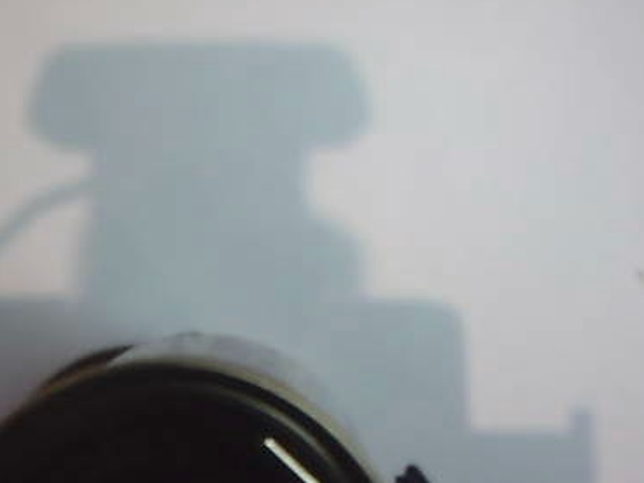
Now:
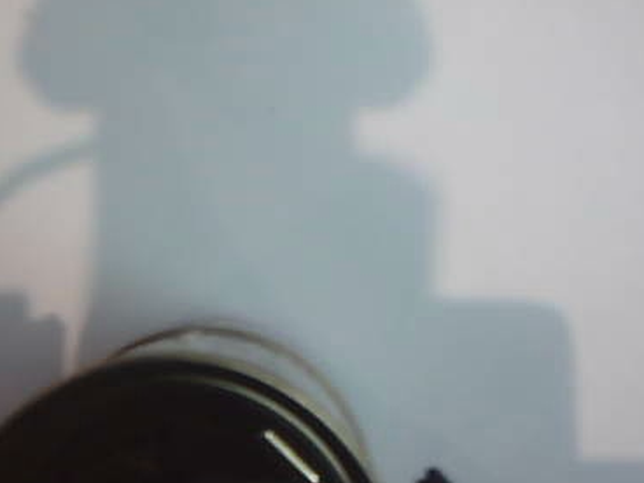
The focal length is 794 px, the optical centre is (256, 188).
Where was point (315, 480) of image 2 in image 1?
moved
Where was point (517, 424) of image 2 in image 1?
[428, 402]
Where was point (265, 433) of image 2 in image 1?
moved
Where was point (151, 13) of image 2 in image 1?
[134, 77]
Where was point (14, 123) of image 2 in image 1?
[23, 166]
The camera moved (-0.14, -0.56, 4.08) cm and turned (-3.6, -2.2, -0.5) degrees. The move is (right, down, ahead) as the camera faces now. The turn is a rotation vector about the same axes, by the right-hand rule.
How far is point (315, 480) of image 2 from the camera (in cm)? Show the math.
In image 1: it moved, so can't triangulate
Depth ≈ 9.0 cm
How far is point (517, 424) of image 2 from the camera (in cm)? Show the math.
In image 1: (428, 402)
Lens distortion: small
Without the rotation = (428, 402) rotated by (3.6, 2.2, 0.5) degrees = (456, 353)
Shift in y = 353 - 424 = -71 px
Pixels from centre = 353 - 188 = 165 px
Depth = (focal length · move down - pixels from centre · move ahead) / shift = (794 · (-0.56) - 165 · 4.08) / (-71) = (-444.64 - 673.2) / (-71) = -1117.84 / (-71) = 15.7 cm
